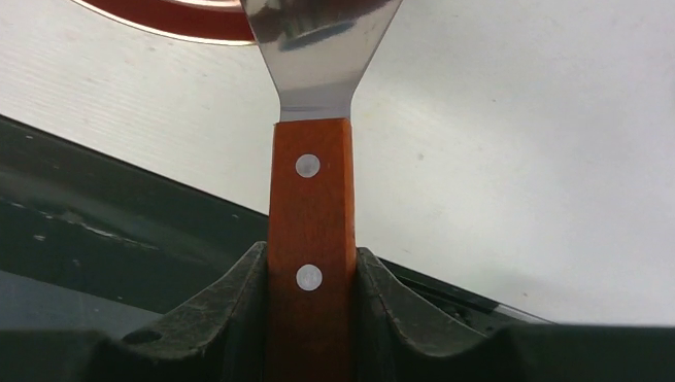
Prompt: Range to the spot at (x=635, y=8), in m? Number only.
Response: 0.275

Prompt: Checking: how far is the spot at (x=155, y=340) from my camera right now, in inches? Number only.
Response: 2.7

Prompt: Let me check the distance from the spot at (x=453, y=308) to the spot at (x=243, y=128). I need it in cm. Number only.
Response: 24.2

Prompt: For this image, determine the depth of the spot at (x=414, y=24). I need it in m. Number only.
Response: 0.265

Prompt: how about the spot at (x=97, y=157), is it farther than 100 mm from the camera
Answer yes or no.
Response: yes

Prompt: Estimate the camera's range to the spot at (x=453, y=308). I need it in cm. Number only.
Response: 39.6

